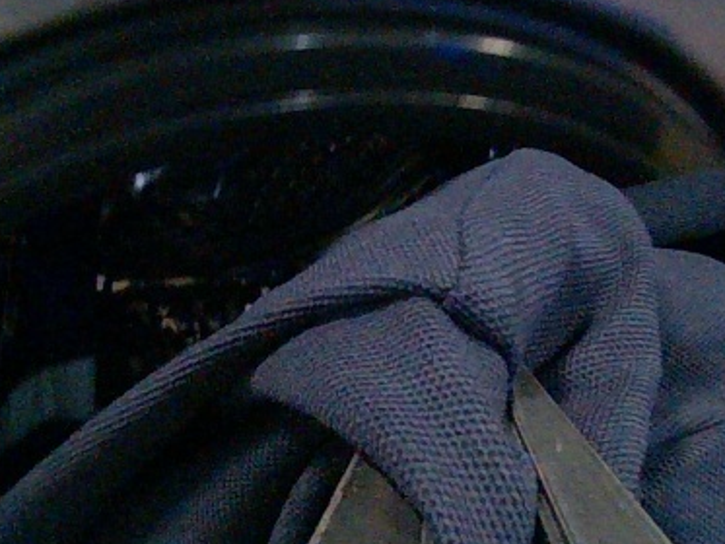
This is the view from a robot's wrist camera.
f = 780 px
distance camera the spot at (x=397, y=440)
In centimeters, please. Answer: 7.3 cm
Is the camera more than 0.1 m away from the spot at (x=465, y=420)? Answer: no
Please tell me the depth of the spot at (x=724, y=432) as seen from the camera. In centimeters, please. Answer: 10.9 cm
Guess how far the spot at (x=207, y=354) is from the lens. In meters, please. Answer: 0.093 m
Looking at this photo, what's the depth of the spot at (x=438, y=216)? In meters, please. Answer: 0.099 m
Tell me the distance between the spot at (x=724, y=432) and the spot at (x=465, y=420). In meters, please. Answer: 0.055 m
